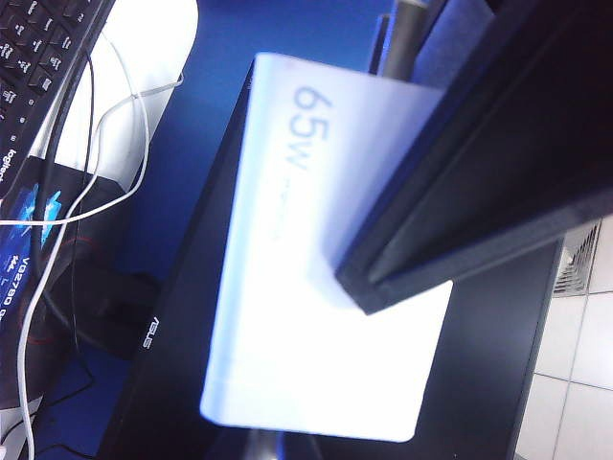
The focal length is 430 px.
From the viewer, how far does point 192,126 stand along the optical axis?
2.128ft

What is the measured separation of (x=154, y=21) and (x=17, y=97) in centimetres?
23.5

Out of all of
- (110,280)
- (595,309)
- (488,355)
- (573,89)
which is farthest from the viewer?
(595,309)

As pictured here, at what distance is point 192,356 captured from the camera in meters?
0.45

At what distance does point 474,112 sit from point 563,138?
20 mm

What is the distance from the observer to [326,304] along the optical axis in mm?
90

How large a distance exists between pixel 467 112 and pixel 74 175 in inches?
18.50

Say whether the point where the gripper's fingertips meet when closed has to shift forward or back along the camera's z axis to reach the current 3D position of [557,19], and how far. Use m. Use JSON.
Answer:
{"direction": "back", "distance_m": 0.032}

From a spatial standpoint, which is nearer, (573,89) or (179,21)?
(573,89)

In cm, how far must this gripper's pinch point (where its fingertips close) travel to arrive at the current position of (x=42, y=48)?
36.2

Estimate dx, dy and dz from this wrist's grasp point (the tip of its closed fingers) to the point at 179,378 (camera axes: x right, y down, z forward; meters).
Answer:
(-0.124, 0.113, 0.345)

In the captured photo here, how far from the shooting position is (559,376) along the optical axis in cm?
267.2

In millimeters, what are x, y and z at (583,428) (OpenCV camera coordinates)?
(1446, 1066, 2317)

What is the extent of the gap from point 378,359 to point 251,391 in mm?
28

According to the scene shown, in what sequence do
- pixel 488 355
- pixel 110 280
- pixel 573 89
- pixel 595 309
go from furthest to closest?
pixel 595 309 → pixel 110 280 → pixel 488 355 → pixel 573 89

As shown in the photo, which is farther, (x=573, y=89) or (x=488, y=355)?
(x=488, y=355)

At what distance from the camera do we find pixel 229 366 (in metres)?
0.09

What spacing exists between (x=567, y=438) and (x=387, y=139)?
2.97 metres

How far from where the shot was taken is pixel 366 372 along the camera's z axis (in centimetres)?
9.4

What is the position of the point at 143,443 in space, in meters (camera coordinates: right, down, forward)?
(-0.165, 0.209, 0.427)

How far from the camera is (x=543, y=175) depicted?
81 mm

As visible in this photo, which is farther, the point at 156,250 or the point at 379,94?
the point at 156,250

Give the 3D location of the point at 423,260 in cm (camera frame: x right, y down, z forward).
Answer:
(2.2, 0.6, 8.5)

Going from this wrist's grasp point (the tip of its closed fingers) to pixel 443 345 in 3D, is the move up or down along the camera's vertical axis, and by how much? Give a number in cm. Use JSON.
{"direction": "down", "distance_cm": 7.5}

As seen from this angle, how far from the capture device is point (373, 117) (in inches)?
3.28

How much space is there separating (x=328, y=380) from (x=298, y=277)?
0.02 metres

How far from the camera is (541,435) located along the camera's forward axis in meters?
2.65
